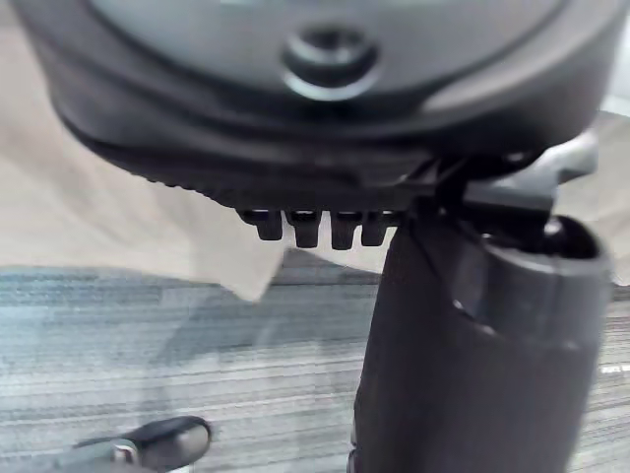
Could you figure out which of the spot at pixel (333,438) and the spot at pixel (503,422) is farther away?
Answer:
The spot at pixel (333,438).
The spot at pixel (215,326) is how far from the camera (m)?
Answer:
About 0.582 m.
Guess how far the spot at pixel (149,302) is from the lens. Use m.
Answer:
About 0.566 m.
